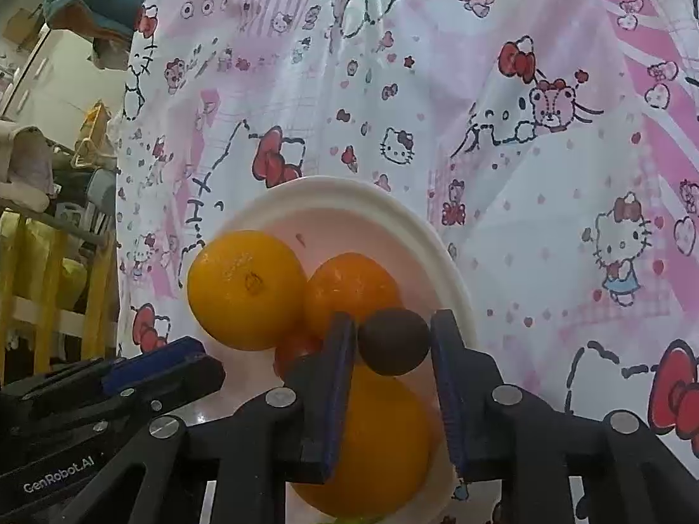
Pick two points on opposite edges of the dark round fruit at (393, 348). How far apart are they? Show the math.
Physical size ≈ 2.1 cm
Edge pixels: (393, 308), (393, 376)
Apparent size = 376 − 308 = 68 px
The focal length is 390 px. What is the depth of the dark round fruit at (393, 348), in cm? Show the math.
Distance from the camera = focal length × physical size / apparent size = 390 × 2.1 / 68 = 12.0 cm
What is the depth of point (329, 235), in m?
0.20
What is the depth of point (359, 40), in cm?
21.7
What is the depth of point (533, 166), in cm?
15.9
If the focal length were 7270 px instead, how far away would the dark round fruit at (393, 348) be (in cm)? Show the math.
Distance from the camera = focal length × physical size / apparent size = 7270 × 2.1 / 68 = 224.5 cm
